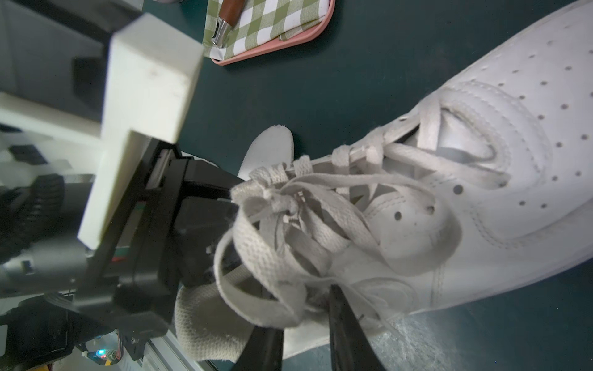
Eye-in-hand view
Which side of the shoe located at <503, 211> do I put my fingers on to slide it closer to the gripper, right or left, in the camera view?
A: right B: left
A
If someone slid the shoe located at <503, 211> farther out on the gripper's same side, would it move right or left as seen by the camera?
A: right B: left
A
